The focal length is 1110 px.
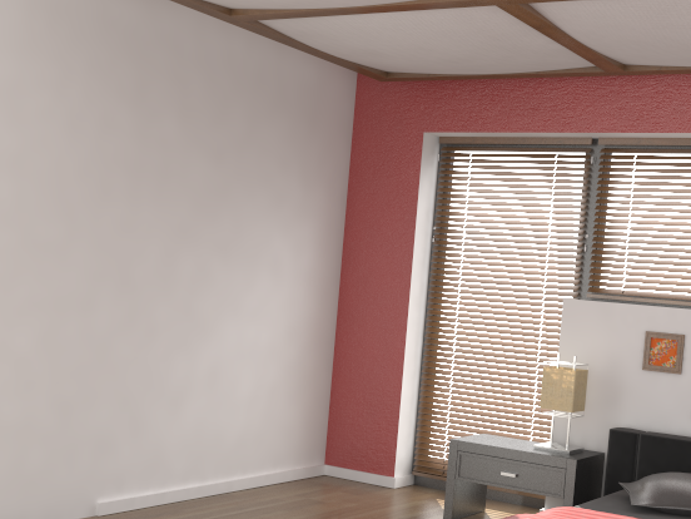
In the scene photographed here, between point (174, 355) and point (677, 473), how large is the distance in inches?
98.2

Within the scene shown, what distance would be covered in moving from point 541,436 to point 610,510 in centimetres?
151

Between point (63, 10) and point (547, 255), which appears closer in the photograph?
point (63, 10)

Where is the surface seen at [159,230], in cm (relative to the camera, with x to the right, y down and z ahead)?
(-90, -14, 545)

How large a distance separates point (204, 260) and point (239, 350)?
23.0 inches

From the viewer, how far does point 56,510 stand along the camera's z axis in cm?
499

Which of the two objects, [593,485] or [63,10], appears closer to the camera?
[63,10]

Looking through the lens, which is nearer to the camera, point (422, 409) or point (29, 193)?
point (29, 193)

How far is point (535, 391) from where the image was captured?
6.31 metres

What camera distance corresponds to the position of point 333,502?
5951mm

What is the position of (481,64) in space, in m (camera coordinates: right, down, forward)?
(0.68, -0.97, 5.59)

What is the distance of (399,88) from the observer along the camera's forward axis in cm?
665

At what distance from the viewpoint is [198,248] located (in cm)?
569

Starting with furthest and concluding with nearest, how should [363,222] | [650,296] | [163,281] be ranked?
[363,222]
[650,296]
[163,281]

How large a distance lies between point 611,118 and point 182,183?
229 cm

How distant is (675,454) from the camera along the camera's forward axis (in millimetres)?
5328

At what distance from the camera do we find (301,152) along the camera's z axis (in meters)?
6.39

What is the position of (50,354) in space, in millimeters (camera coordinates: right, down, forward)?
(-1296, 417, 4913)

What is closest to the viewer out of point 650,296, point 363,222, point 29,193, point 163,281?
point 29,193

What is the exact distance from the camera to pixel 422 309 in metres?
6.67

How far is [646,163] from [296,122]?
76.9 inches

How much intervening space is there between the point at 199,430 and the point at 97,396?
0.78m

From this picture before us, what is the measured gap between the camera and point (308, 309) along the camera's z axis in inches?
258
